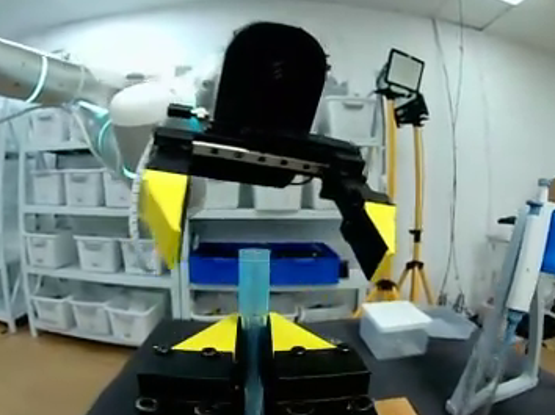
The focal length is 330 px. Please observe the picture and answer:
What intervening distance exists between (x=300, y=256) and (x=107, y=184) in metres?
1.276

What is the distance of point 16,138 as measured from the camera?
188.8 centimetres

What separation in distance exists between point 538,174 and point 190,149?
3.500 metres

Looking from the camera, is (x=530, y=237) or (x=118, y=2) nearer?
(x=530, y=237)

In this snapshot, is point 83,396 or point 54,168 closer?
point 83,396

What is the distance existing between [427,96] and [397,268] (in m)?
1.395

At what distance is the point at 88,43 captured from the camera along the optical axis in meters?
2.267

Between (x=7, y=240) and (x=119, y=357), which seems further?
(x=7, y=240)

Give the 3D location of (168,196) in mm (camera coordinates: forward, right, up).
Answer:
(127, -43, 4)

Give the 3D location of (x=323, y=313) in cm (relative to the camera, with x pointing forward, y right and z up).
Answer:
(209.0, 30.9, -70.0)

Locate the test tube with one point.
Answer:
(253, 285)

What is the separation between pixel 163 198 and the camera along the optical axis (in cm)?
12.5

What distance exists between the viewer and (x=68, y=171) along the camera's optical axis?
179.5 cm

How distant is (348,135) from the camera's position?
1874mm

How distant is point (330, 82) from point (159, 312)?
6.685ft

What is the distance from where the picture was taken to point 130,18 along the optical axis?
2.280 m

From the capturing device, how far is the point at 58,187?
6.031 feet

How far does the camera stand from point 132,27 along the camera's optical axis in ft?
7.492
